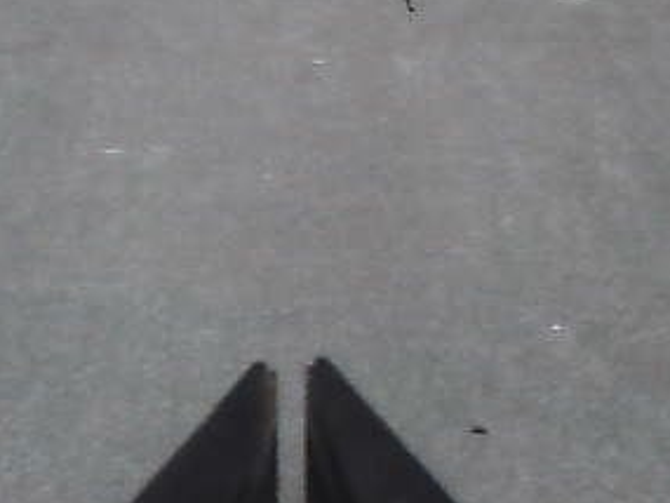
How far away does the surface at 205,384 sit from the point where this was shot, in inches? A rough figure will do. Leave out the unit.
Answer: 11
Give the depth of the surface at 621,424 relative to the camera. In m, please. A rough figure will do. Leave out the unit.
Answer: 0.29
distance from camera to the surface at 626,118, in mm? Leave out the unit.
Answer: 405
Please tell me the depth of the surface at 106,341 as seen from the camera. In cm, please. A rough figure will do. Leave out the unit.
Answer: 30
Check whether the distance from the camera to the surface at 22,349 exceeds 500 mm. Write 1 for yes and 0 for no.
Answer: 0
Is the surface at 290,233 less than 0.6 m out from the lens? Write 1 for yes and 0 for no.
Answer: 1
